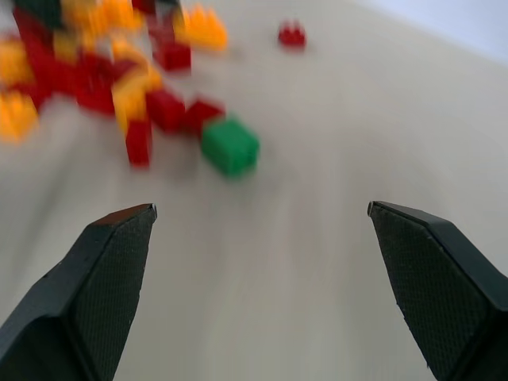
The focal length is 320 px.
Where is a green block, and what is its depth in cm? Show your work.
Pixel: (230, 146)
Endpoints: (207, 126), (253, 167)
Apparent size = sqrt((253 - 207)^2 + (167 - 126)^2) = 62 px
Real size ≈ 5.1 cm
Distance = focal length * real size / apparent size = 320 * 5.1 / 62 = 26.3 cm
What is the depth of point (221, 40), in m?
0.385
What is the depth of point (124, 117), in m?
0.256
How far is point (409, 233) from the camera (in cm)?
8.0
